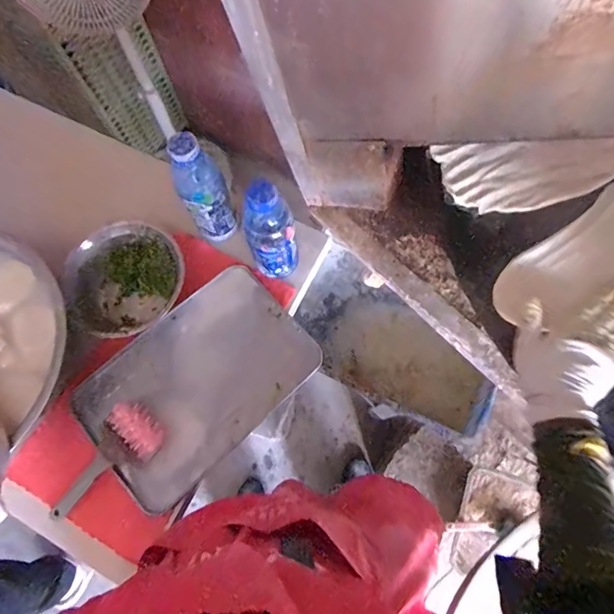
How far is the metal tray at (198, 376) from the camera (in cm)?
65.8
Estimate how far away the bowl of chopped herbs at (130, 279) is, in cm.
68.8
